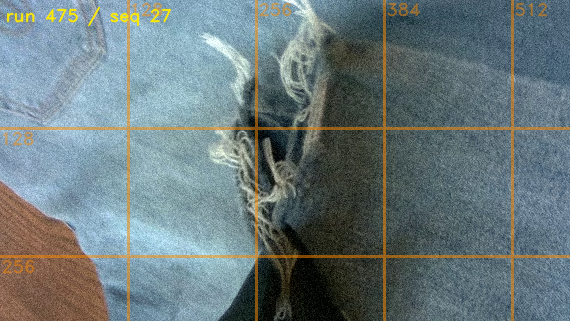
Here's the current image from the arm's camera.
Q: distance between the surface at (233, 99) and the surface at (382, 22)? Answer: 0.074m
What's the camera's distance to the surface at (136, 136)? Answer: 0.161m
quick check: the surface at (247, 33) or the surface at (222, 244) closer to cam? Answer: the surface at (247, 33)
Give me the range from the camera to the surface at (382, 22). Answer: 0.116m
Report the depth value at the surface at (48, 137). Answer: 0.179m
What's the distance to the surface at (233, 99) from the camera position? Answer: 0.143m
